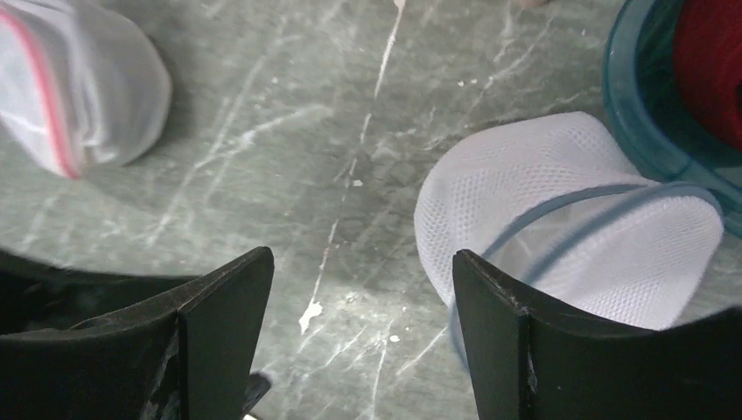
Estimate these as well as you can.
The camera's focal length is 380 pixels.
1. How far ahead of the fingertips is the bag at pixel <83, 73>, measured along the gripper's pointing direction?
About 195mm along the axis.
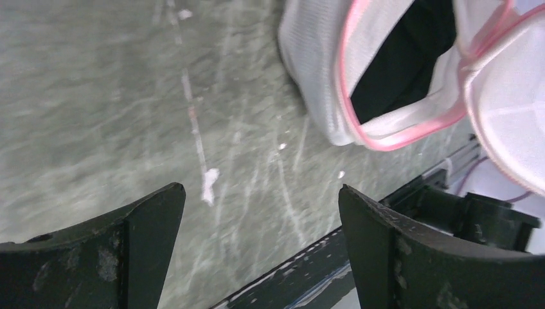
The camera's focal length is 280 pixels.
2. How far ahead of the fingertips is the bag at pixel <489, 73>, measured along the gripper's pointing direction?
About 76mm along the axis.
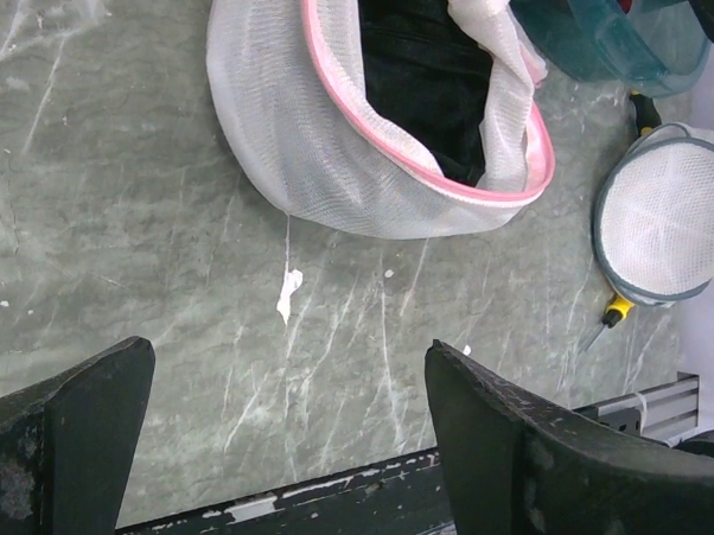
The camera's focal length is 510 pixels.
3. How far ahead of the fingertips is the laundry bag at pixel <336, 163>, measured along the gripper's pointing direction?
About 123mm along the axis.
